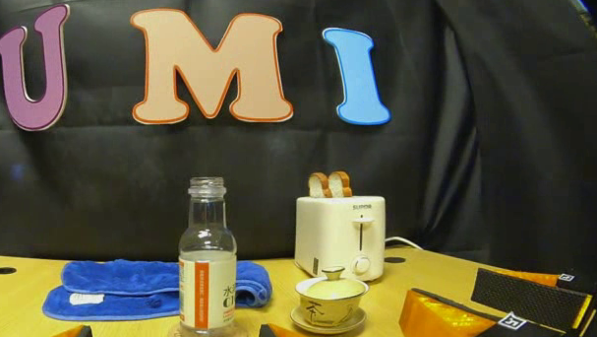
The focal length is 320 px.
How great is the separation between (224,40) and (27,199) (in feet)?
1.986

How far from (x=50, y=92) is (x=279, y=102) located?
0.507 meters

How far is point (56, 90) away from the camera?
0.502 metres

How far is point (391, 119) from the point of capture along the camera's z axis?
0.812 meters

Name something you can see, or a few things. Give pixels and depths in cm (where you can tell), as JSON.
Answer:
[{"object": "toaster", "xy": [340, 234], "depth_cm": 52.3}, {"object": "water bottle", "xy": [207, 267]}, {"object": "teacup", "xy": [331, 301], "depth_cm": 31.9}, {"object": "blue towel", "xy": [124, 288], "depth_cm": 39.0}]

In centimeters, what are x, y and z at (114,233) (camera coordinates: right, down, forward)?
(-38.4, 15.7, 56.8)

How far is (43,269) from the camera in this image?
1.437 ft

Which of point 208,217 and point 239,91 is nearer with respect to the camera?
point 208,217

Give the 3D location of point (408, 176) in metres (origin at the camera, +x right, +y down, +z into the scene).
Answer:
(0.303, 0.019, 0.816)

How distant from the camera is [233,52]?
2.141 ft

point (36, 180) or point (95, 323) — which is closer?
point (95, 323)

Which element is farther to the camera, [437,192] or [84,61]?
[437,192]

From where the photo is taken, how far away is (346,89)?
2.514ft

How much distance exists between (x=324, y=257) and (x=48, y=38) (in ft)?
2.585

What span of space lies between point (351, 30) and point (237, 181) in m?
0.571

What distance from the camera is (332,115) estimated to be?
2.455 feet

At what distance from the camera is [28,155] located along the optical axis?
0.480 metres

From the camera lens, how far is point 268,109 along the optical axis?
26.57 inches
